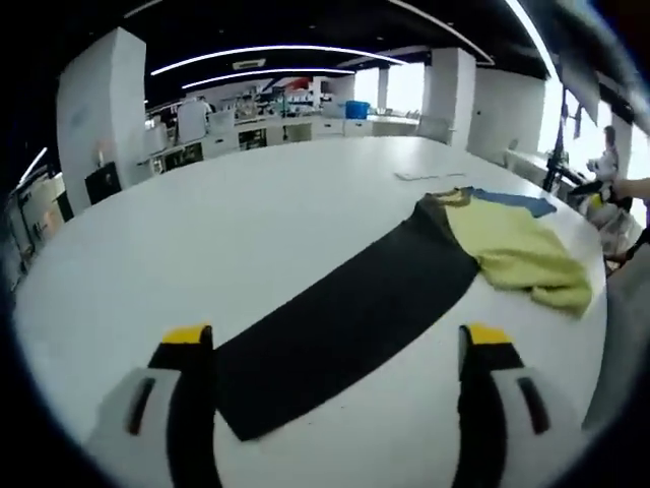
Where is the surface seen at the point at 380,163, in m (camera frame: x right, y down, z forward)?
(0.139, -0.221, 0.604)

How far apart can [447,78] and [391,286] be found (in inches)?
193.89

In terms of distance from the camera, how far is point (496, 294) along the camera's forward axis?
0.20m

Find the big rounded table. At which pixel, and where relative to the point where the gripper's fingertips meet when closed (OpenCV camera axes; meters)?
(254, 224), offset (-0.125, -0.072, 0.204)

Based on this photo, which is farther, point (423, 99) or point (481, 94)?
point (423, 99)

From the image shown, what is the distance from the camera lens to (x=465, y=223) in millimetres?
318

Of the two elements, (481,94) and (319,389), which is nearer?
(319,389)

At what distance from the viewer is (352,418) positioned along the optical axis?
11.3 cm

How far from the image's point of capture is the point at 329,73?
18.490 ft

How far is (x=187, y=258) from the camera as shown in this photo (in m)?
0.26

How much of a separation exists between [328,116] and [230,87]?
4.29m

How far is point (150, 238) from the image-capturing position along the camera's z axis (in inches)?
11.76

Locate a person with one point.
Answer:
[609,153]

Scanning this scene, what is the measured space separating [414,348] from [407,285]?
7.6 centimetres

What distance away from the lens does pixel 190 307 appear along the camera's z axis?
19.0cm

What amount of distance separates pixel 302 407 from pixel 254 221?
284 mm

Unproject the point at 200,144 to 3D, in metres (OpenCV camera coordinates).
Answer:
(-1.331, -0.923, 1.698)

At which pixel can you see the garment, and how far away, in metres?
[406,285], 0.220 metres

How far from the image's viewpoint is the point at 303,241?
289mm

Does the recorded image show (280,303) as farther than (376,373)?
Yes
